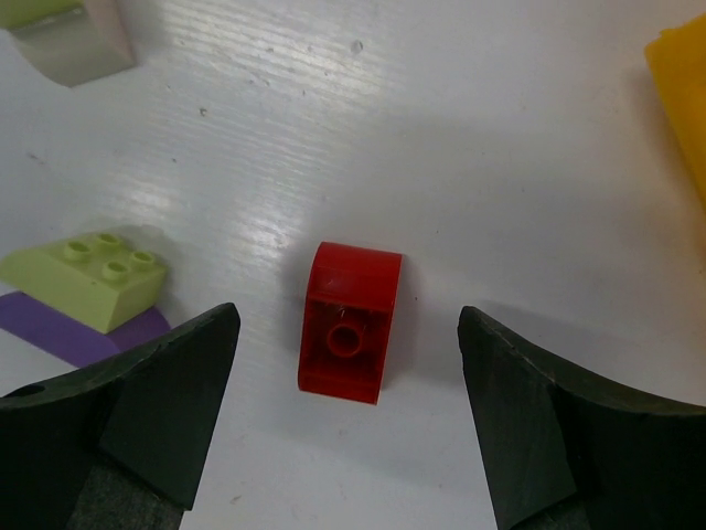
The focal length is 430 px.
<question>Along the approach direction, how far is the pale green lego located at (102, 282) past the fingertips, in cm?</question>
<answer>1.1</answer>
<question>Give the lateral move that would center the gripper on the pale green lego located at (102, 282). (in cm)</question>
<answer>left by 8.8</answer>
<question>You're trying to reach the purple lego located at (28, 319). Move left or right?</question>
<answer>left</answer>
